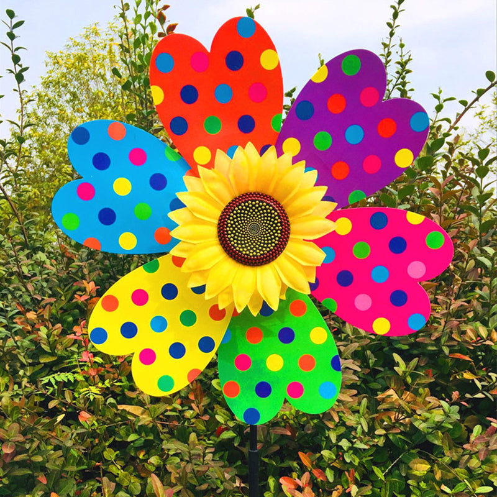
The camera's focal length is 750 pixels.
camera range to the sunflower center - 68 cm
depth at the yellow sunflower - 68 cm
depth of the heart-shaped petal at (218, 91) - 72 cm
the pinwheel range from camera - 68 cm
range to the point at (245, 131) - 72 cm
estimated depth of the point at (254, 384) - 71 cm
